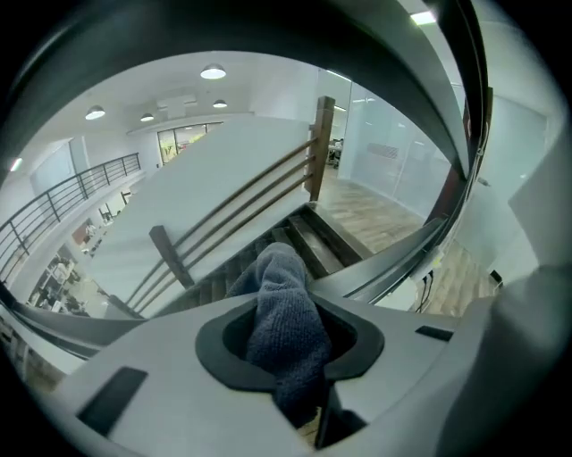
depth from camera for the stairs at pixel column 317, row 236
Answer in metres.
1.389 metres
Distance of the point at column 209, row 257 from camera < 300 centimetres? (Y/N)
Y
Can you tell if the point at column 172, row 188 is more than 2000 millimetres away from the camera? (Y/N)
N
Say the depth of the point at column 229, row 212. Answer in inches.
57.0 inches
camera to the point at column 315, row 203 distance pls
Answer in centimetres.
167.9 centimetres
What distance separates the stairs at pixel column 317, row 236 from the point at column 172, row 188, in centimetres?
158.1 centimetres
